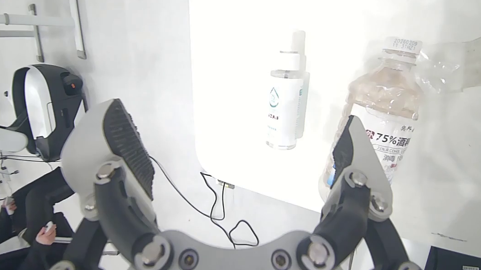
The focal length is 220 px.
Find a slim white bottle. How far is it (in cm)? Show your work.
Position in the image: (287, 80)
Edges: (278, 148), (289, 50)
Size in the image = √((289 - 278)² + (148 - 50)²) = 99 px
Actual size ≈ 11.6 cm
Depth = focal length × actual size / size in the image = 220 × 11.6 / 99 = 25.8 cm
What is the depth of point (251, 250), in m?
0.060
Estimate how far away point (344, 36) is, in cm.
23.7
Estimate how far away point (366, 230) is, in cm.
7.4
